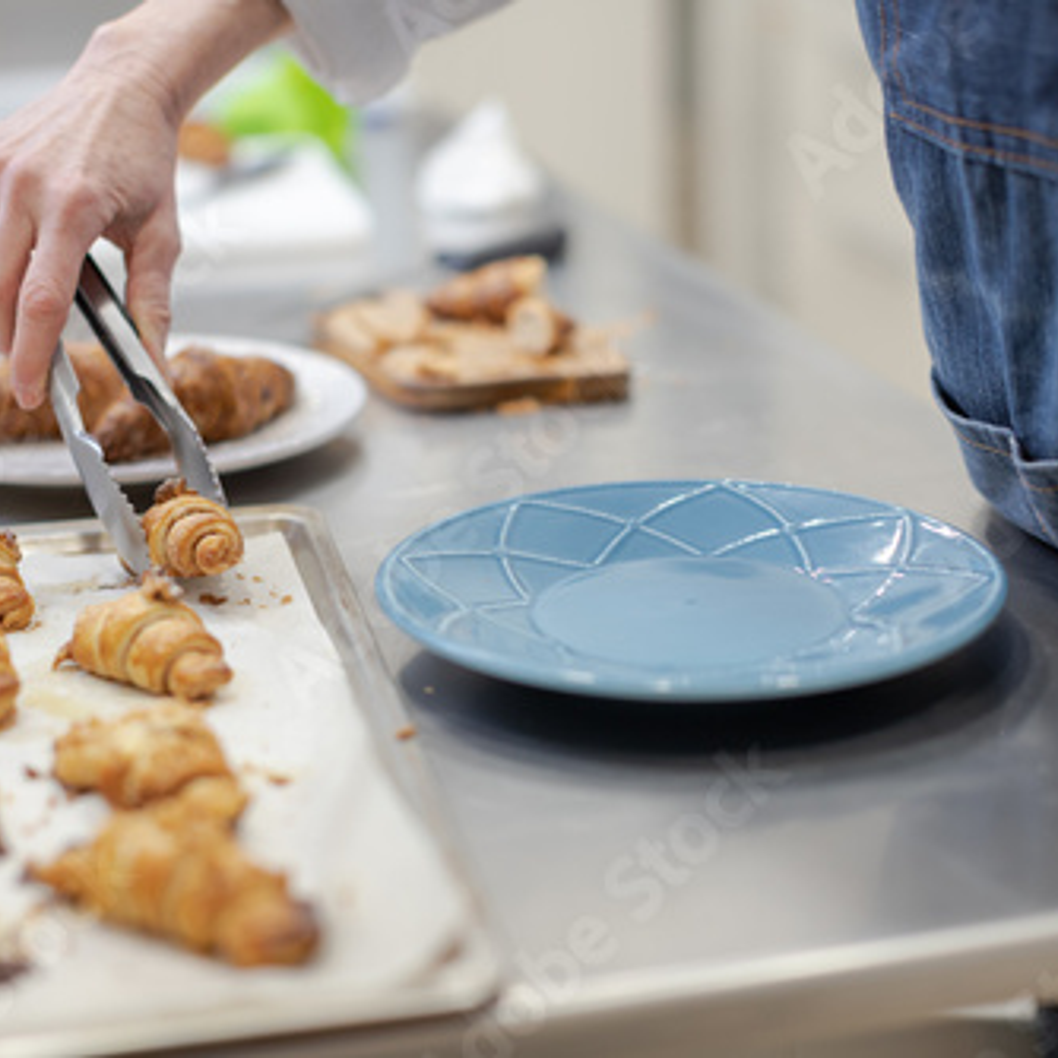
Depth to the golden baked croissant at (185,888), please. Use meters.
Depth: 0.947 m.
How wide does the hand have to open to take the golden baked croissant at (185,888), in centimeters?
About 4.3 cm, judging by the image.
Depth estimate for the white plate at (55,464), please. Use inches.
About 54.5 in.
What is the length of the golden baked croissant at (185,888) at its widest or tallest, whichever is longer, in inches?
About 3.6 in, I think.
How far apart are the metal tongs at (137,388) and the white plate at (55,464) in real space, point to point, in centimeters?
Looks like 10.3 cm.
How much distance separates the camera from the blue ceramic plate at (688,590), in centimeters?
About 117.1 cm from the camera.
